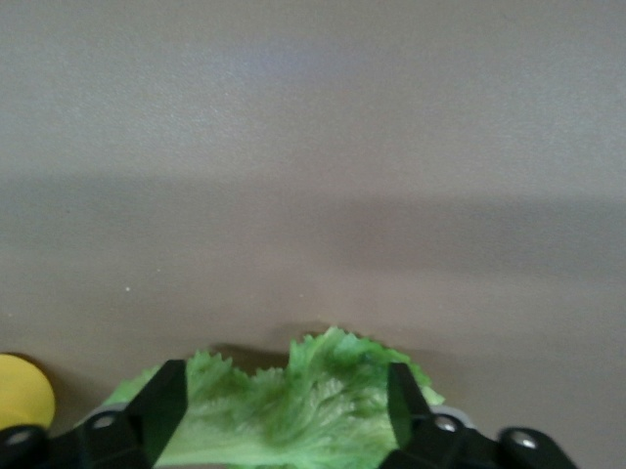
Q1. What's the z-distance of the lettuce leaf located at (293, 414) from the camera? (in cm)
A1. approx. 15.1 cm

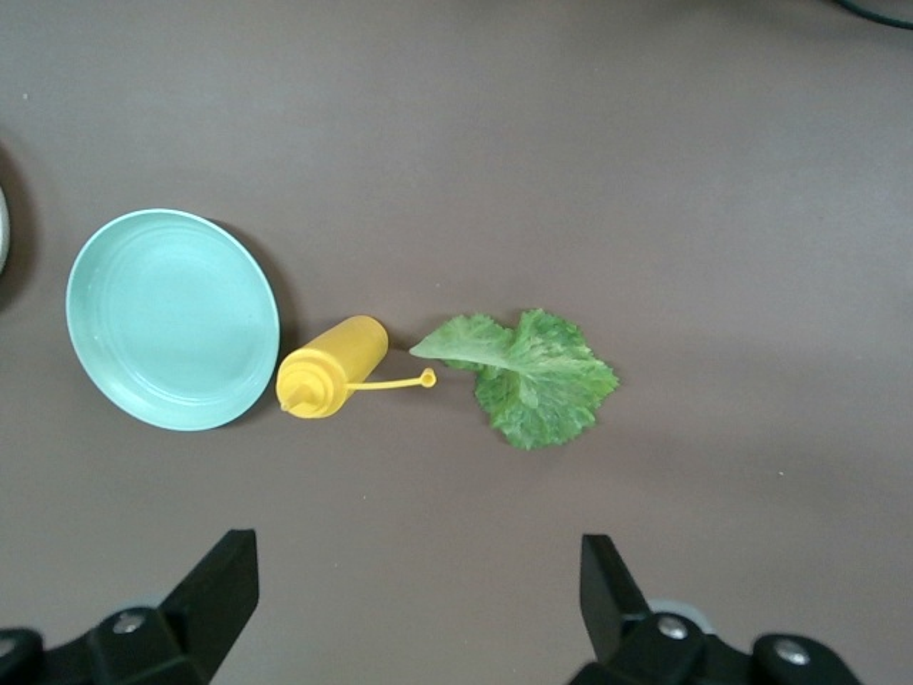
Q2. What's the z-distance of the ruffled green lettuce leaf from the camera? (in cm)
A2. approx. 46.7 cm

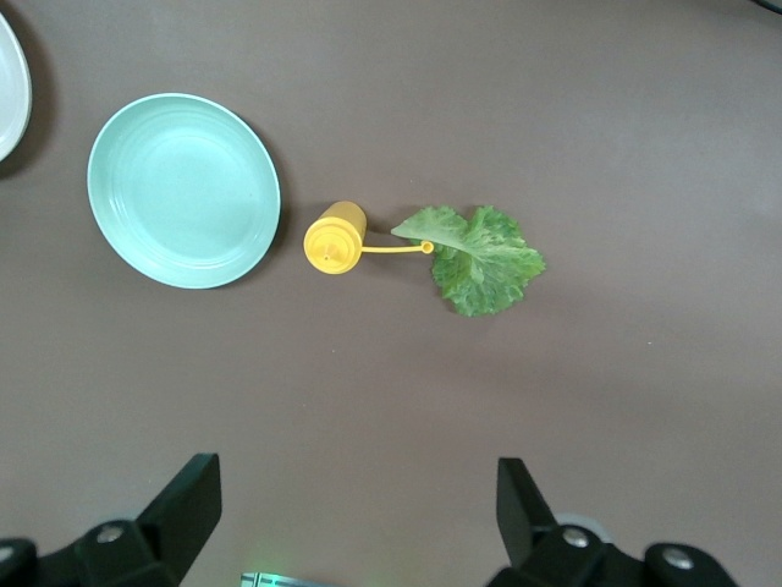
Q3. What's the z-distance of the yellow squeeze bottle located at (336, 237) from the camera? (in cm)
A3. approx. 37.6 cm

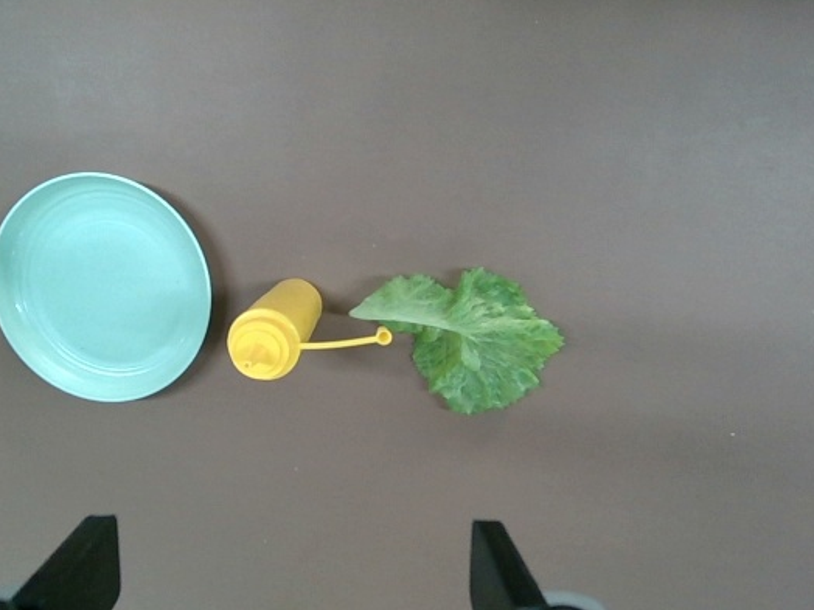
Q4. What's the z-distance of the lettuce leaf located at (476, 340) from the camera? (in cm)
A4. approx. 49.3 cm

